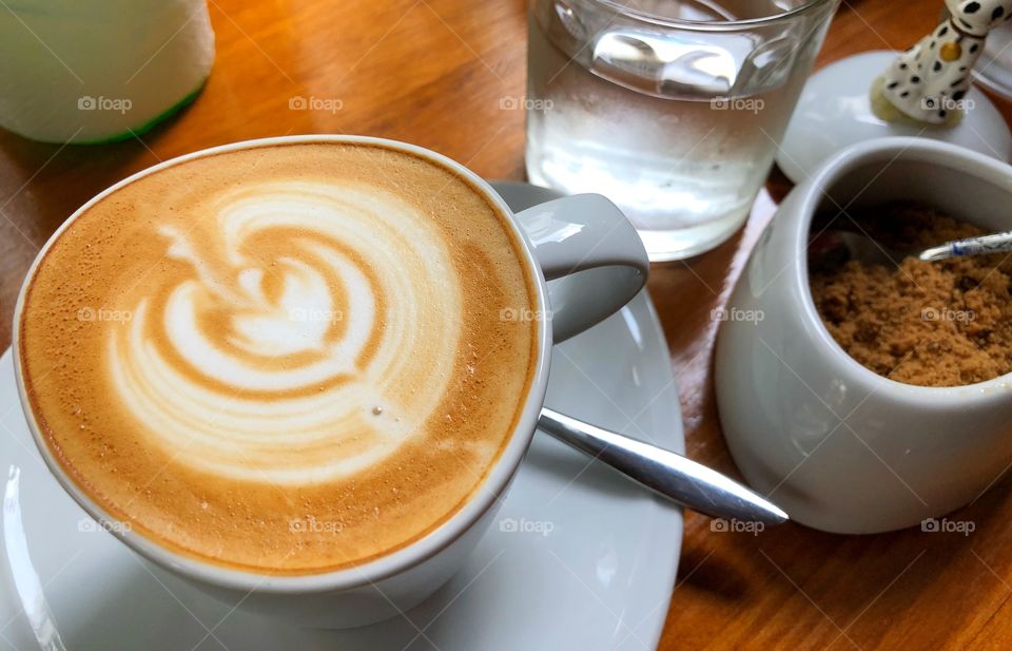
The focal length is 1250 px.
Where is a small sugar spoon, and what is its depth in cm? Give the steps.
Position in the image: (664, 471)
Edges: (540, 418), (782, 521)
Size in pixels = √((782 − 540)² + (521 − 418)²) = 263 px
Actual size ≈ 5.7 cm
Depth = focal length × actual size / size in pixels = 1250 × 5.7 / 263 = 27.1 cm
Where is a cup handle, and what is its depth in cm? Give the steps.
Position in the image: (588, 254)
Edges: (567, 196), (603, 320)
Size in pixels = √((603 − 567)² + (320 − 196)²) = 129 px
Actual size ≈ 2.6 cm
Depth = focal length × actual size / size in pixels = 1250 × 2.6 / 129 = 25.2 cm
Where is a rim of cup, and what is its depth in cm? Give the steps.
Position in the image: (374, 565)
Edges: (45, 463), (547, 375)
Size in pixels = √((547 − 45)² + (463 − 375)²) = 510 px
Actual size ≈ 8.6 cm
Depth = focal length × actual size / size in pixels = 1250 × 8.6 / 510 = 21.1 cm
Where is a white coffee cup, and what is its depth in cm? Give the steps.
Position in the image: (451, 541)
Edges: (214, 594), (625, 219)
Size in pixels = √((625 − 214)² + (594 − 219)²) = 556 px
Actual size ≈ 10.1 cm
Depth = focal length × actual size / size in pixels = 1250 × 10.1 / 556 = 22.7 cm
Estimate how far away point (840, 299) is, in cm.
27.9
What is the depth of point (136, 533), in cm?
20.9
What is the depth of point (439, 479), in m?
0.218
